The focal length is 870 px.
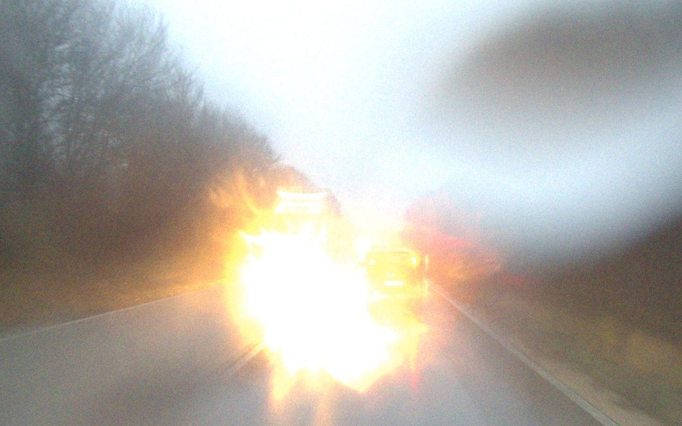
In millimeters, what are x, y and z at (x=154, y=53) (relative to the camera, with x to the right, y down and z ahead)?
(-7724, -6329, 36845)

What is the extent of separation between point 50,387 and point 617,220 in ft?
74.3

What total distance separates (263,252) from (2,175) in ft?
90.0

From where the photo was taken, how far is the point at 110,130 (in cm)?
3691

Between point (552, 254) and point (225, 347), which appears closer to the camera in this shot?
point (225, 347)

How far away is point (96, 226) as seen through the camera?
3099cm

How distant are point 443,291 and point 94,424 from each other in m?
16.4

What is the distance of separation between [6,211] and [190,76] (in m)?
16.0

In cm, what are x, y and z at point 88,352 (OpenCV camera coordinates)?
(-342, 182, 1196)

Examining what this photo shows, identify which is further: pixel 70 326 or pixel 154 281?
pixel 154 281

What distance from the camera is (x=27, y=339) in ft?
46.4

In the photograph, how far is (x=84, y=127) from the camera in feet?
103

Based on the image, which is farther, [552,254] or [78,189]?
[552,254]

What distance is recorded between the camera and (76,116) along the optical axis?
100 ft

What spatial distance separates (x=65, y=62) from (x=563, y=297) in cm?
1807

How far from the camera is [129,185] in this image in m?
35.8

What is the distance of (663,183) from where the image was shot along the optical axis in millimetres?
21202

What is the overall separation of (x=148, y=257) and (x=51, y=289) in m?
13.6

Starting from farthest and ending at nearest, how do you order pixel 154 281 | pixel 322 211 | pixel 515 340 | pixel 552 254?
pixel 322 211, pixel 552 254, pixel 154 281, pixel 515 340

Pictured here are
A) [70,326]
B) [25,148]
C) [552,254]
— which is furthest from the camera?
[552,254]

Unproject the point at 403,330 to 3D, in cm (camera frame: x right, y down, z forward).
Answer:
(166, 300, 2301)

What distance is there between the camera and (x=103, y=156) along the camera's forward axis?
33364 mm

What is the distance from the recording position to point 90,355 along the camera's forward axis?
38.5ft
